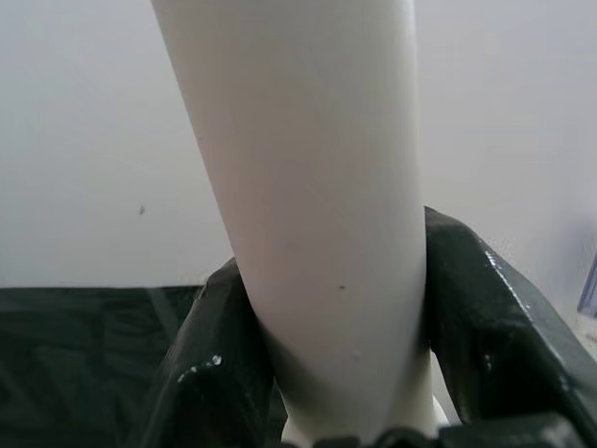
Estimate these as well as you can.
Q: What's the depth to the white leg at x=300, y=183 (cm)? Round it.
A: 6
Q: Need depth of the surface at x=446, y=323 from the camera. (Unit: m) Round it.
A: 0.06
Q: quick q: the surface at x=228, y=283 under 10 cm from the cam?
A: yes
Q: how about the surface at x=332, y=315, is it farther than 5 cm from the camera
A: yes
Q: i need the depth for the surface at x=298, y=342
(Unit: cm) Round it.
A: 7
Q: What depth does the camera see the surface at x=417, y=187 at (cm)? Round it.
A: 6
